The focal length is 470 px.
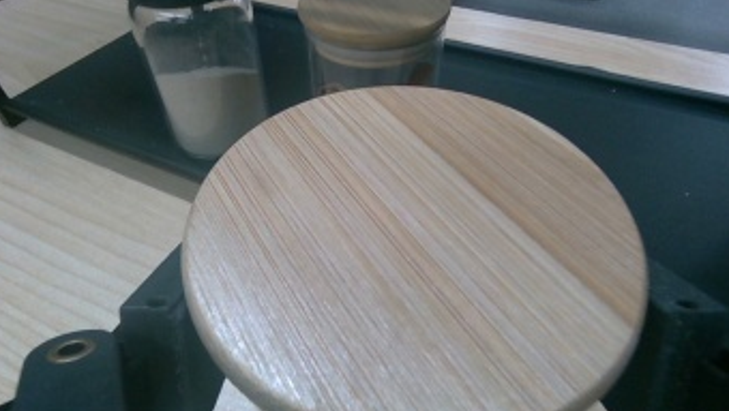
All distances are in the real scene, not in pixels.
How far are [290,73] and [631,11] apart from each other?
1866 millimetres

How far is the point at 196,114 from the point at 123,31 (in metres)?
0.222

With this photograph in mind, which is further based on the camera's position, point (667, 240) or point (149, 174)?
point (149, 174)

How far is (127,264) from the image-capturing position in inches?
8.73

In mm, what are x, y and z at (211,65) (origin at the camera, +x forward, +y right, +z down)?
(219, -72, -66)

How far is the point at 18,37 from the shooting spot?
389mm

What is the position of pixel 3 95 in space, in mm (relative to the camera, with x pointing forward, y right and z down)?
(288, -227, -69)

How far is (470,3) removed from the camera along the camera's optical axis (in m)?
1.821

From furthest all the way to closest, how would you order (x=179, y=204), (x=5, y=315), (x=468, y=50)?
1. (x=468, y=50)
2. (x=179, y=204)
3. (x=5, y=315)

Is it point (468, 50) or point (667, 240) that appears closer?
point (667, 240)

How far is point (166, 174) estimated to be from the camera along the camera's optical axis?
0.874 ft

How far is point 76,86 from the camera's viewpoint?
310mm

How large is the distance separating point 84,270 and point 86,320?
0.029 m

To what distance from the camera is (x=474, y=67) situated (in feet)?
1.044

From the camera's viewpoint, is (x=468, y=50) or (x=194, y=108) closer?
(x=194, y=108)

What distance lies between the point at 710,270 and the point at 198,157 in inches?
9.94

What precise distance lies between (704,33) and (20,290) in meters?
2.037

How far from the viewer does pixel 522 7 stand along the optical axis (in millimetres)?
1791

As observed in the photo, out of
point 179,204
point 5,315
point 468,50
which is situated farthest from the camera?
point 468,50

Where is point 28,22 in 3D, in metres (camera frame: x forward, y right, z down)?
(0.409, -0.297, -0.162)

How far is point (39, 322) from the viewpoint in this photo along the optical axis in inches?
7.90

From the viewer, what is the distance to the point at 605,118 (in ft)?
0.911

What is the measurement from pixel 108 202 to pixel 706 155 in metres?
0.325
